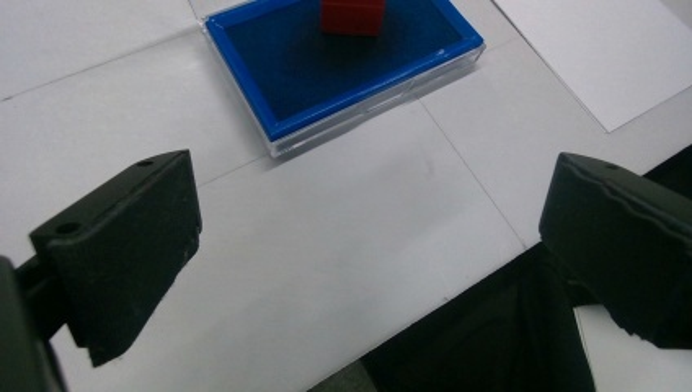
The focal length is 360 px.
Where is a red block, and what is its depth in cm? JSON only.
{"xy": [350, 17], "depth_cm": 18.6}
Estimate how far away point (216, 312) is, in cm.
15.4
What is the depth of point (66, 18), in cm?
20.2
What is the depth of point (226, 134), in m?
0.184
